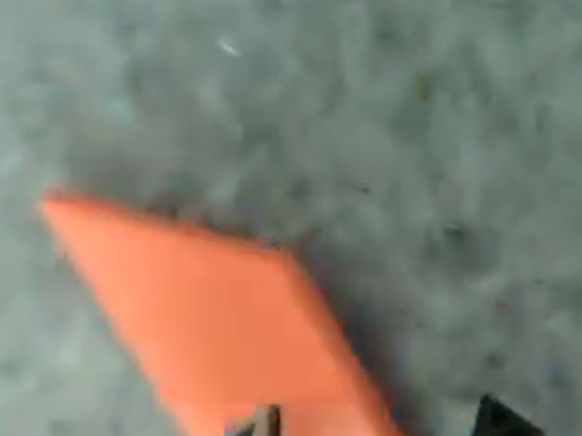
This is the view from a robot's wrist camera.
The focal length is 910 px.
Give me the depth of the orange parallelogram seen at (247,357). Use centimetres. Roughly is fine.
roughly 13 cm

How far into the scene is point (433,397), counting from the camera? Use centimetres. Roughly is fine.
roughly 13 cm

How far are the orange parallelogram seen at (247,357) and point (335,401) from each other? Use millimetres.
roughly 14 mm

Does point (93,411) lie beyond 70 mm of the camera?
yes

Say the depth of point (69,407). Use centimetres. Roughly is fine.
roughly 14 cm

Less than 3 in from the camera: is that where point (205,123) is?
no

